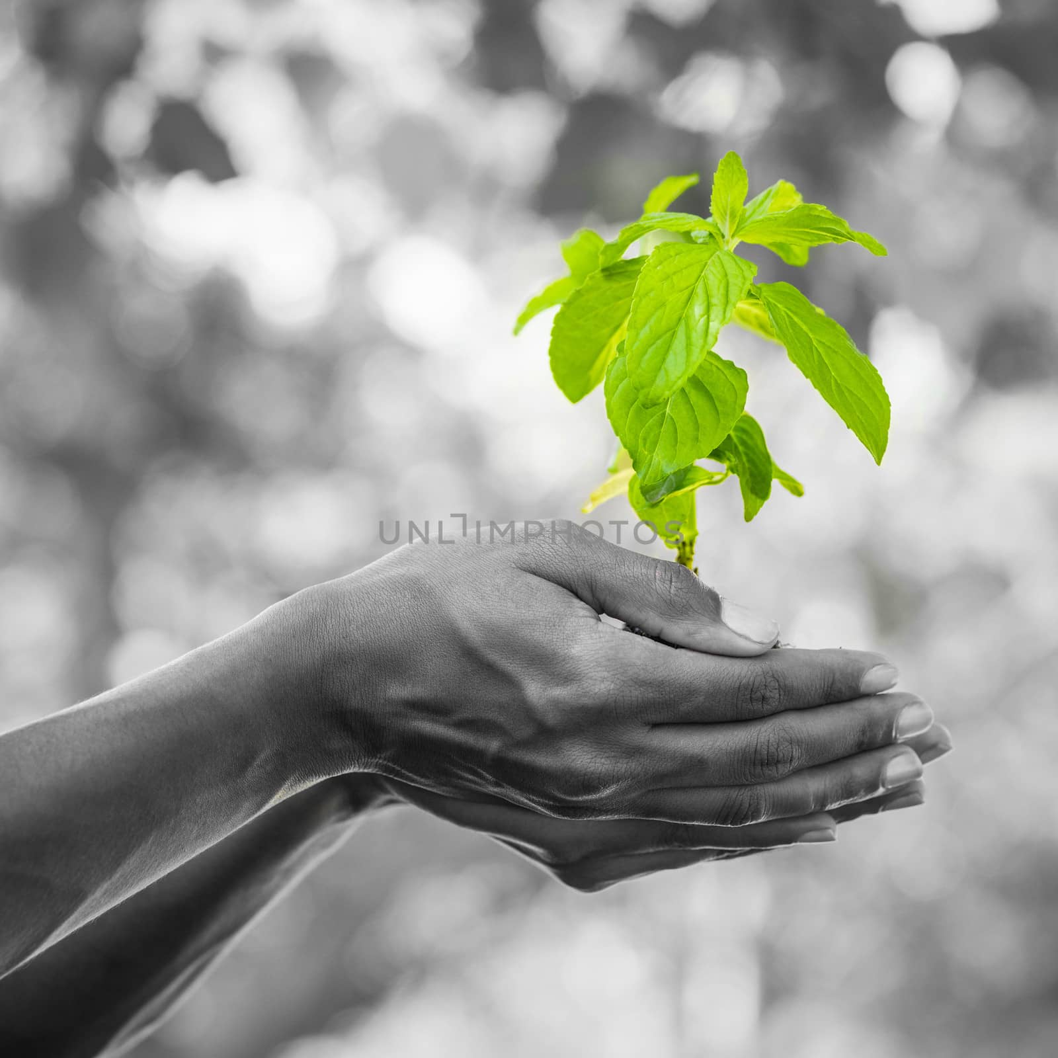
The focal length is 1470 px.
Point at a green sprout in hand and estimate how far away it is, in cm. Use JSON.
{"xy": [680, 342], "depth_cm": 40.6}
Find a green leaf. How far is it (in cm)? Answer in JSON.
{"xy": [830, 363], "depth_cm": 42.3}
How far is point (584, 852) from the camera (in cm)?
48.4
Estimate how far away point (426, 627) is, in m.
0.422
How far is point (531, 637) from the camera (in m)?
0.418
